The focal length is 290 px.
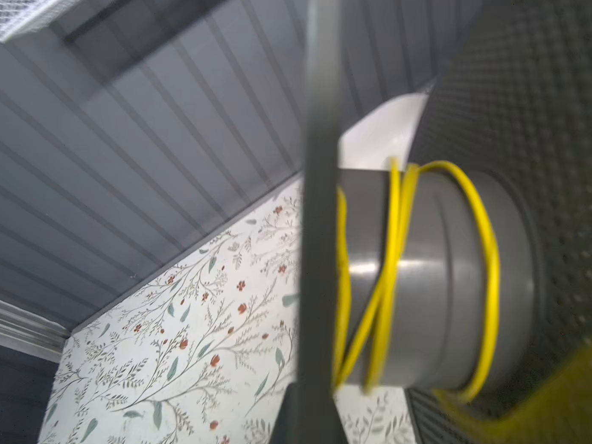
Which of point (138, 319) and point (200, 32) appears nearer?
point (200, 32)

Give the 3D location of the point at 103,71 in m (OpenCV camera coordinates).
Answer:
(-0.266, -0.194, 0.419)

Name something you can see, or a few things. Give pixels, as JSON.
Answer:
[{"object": "yellow cable", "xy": [387, 280]}]

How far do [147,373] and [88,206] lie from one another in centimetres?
28.3

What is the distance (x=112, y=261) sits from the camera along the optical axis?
1.918 feet

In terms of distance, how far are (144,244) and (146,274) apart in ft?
0.254

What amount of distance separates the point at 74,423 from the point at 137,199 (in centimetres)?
34.4

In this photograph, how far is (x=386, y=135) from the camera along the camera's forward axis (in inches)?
18.77

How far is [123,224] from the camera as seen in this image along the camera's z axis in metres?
0.549

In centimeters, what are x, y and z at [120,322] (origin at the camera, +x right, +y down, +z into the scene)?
(-32.7, 17.7, 54.2)

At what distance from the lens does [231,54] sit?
454 millimetres

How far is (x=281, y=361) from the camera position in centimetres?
35.0

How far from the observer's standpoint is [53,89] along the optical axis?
1.352 ft

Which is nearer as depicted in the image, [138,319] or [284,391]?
[284,391]

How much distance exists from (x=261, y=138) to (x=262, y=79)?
0.308ft

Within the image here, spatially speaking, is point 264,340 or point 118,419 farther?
point 118,419

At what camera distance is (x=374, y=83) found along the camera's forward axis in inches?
21.84

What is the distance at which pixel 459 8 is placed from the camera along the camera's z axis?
20.69 inches
